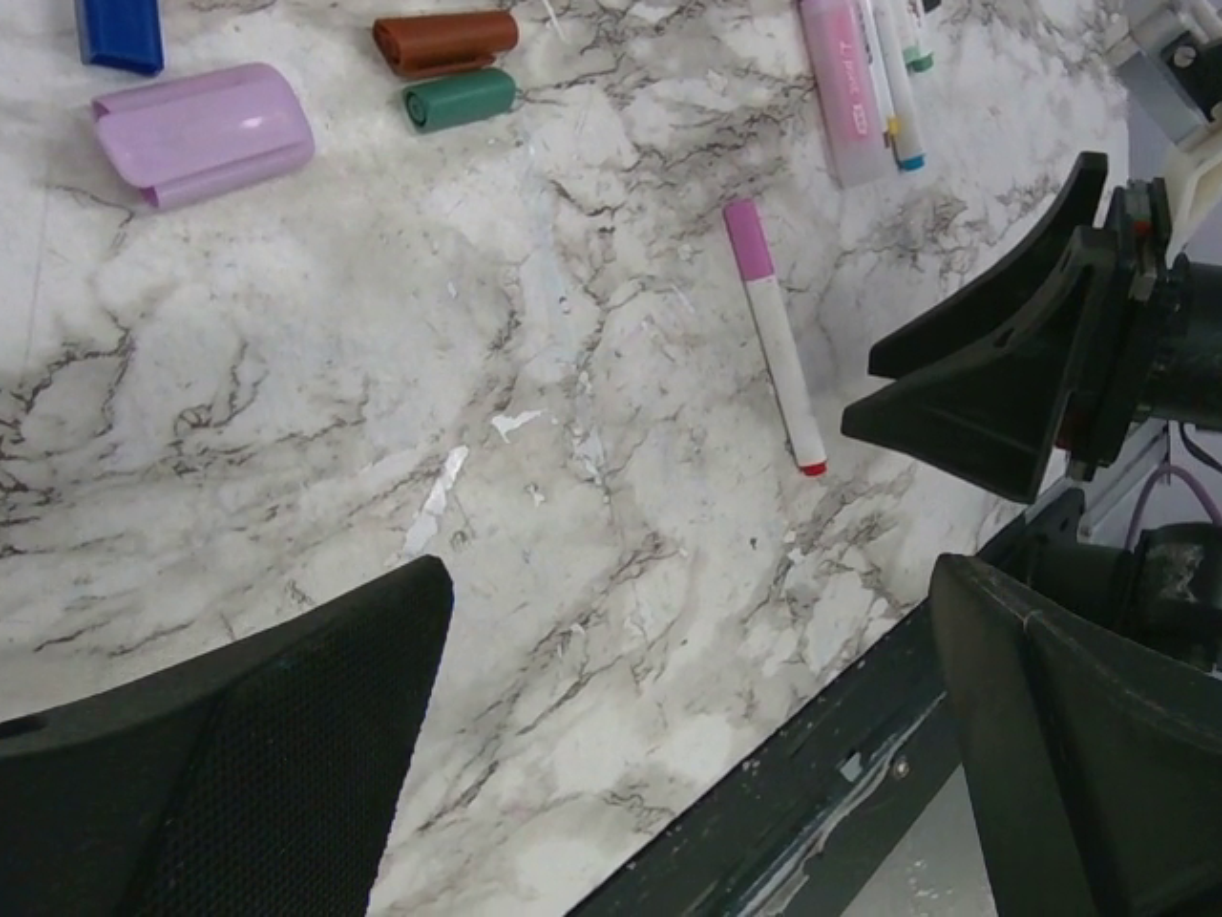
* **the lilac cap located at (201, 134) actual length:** 42 mm
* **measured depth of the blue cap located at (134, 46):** 173 mm
